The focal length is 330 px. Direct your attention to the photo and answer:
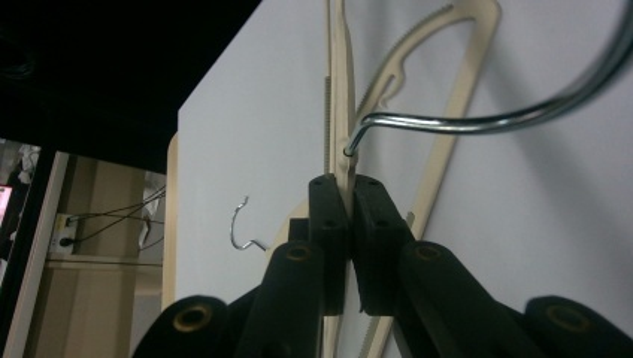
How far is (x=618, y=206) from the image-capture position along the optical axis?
134mm

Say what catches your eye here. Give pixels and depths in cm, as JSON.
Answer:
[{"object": "steel hook", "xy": [506, 115], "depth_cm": 16.8}]

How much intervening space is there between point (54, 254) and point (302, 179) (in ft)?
4.880

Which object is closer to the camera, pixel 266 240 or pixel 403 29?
pixel 403 29

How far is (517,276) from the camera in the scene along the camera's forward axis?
0.153 metres

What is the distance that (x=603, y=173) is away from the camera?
0.139 meters

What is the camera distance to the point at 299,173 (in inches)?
11.32

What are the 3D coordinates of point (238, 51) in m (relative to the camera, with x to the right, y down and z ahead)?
(-0.108, -0.175, 0.441)

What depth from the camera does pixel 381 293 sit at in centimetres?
8.1

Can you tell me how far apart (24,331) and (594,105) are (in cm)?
166.9

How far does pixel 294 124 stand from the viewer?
31.0cm

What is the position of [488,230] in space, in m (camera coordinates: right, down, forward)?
(0.089, 0.026, 0.167)

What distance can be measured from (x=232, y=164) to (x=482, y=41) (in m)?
0.281

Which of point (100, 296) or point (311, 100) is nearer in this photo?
point (311, 100)

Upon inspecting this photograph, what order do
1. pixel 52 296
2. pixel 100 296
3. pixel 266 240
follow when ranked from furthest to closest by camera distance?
1. pixel 100 296
2. pixel 52 296
3. pixel 266 240

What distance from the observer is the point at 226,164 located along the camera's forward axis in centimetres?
38.9

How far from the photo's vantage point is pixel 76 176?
1451 millimetres

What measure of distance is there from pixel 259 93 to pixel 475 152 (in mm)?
262
